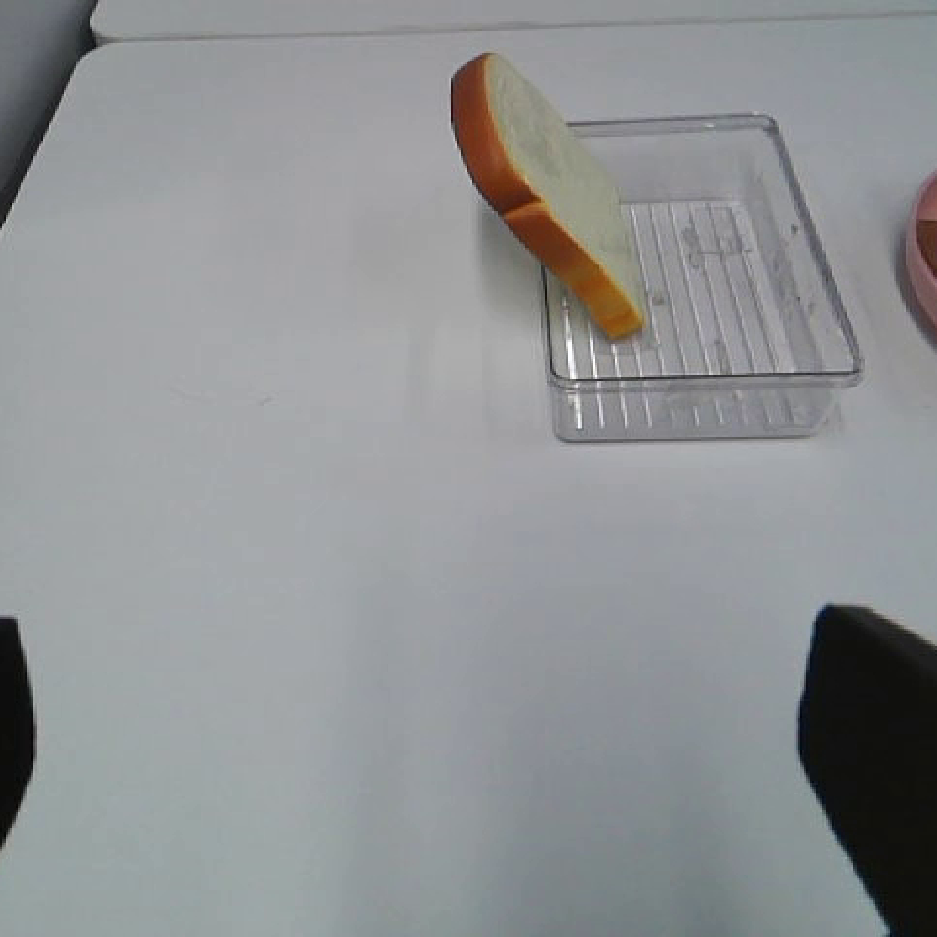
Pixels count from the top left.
Q1. If grasping right here misses the crust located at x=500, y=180, was the gripper too far to the left or right in the camera view?
A1. Left

Q2. Quick one, camera's view: which side of the crust is farther from the gripper, left or right?
A2. Right

